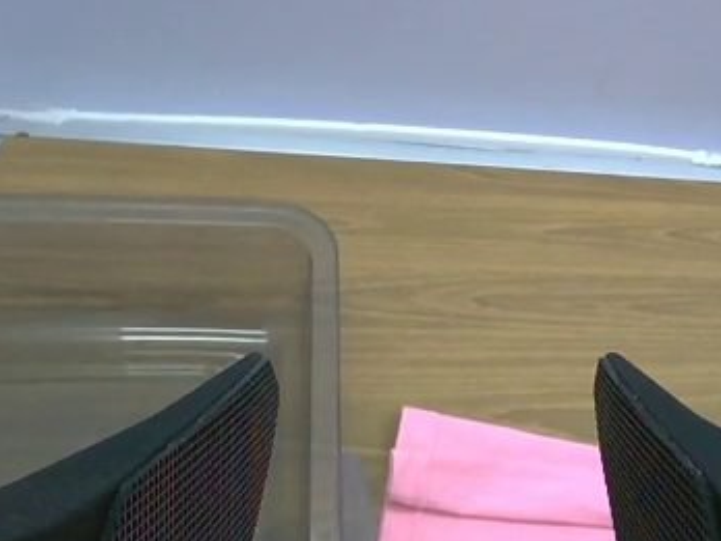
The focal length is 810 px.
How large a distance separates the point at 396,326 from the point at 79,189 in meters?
0.262

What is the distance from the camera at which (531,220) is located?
0.617 metres

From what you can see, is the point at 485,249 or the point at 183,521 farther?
the point at 485,249

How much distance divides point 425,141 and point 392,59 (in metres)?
0.076

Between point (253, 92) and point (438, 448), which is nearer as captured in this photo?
point (438, 448)

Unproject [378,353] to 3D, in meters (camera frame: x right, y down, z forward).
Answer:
(0.012, 0.054, 0.531)

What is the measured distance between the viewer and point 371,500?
1.523 feet

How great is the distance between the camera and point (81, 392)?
19.86 inches

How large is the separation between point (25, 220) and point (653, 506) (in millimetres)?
455

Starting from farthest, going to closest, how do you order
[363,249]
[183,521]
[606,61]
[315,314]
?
[606,61] → [363,249] → [315,314] → [183,521]

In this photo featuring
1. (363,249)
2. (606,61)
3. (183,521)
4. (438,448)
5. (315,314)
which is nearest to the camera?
(183,521)

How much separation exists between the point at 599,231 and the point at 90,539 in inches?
22.74

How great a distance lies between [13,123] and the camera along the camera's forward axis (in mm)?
677

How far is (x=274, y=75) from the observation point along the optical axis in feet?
2.149

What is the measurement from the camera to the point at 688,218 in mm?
628

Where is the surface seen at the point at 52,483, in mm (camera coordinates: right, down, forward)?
(-33, 23, 92)

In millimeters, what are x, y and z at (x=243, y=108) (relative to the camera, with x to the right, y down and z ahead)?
(-93, -132, 678)

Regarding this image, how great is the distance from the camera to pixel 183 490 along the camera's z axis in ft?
0.341

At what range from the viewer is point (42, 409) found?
497 mm

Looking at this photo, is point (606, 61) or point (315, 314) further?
point (606, 61)

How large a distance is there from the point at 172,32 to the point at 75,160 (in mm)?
123

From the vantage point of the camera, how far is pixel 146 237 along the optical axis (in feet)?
1.647

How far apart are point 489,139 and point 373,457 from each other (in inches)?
12.34
